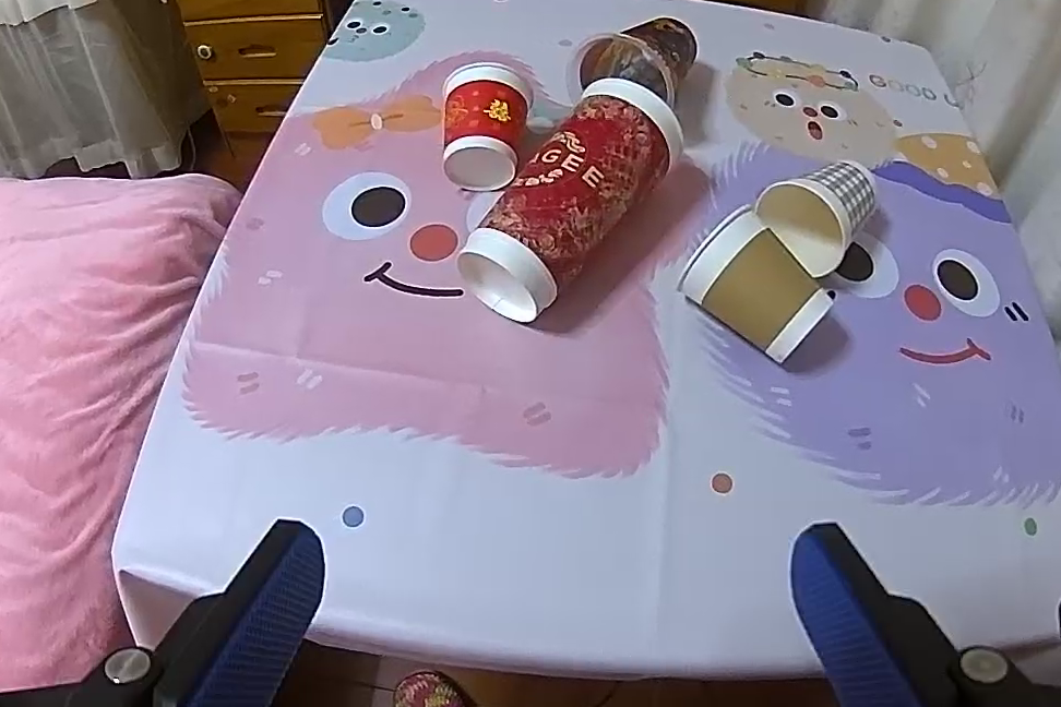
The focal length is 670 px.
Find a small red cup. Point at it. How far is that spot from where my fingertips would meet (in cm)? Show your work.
Where the fingertips would meet: pixel (561, 509), depth ≈ 13.1 cm
Small red cup: pixel (484, 126), depth ≈ 47.0 cm
Forward = object depth − fingertip depth = 47.0 − 13.1 = 33.9 cm
Right of the fingertips ≈ -5.7 cm
Down from the fingertips ≈ -18.7 cm
Distance = √(forward² + right² + down²) = √(33.9² + (-5.7)² + (-18.7)²) = 39.1 cm
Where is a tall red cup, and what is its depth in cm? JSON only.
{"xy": [579, 190], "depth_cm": 41.7}
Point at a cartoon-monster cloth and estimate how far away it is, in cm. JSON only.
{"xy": [579, 432], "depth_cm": 40.7}
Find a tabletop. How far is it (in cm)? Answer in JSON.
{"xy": [468, 498], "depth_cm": 38.1}
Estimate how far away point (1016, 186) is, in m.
0.568
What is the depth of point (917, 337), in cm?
45.9
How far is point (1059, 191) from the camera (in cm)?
46.2
